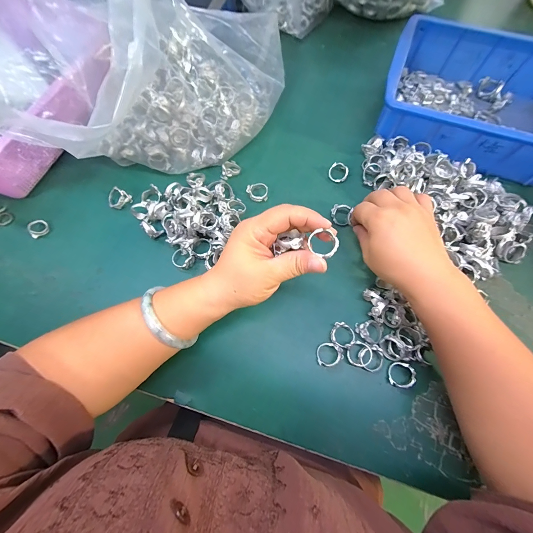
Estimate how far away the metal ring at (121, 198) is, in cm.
34.7
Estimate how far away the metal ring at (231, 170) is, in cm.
35.9
